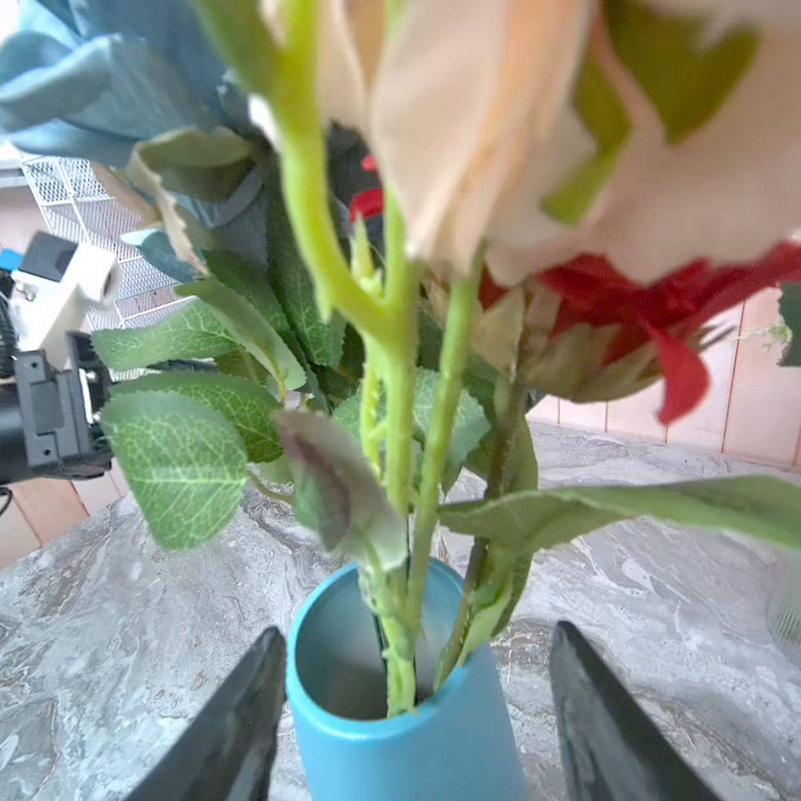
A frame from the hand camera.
[request] Were the broad leaf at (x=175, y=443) dragged directly away from the gripper, would it drift right or left in this view?
[reply] left
[request] To find the broad leaf in a copy of this photo flipped top-to-bottom, should you look on the left or right?
[reply] left
